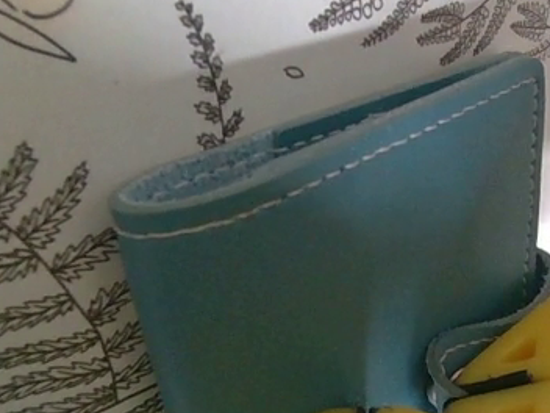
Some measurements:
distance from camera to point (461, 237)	94 mm
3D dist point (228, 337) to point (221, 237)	13 mm
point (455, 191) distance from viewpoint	90 mm
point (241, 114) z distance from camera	80 mm
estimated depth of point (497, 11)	106 mm
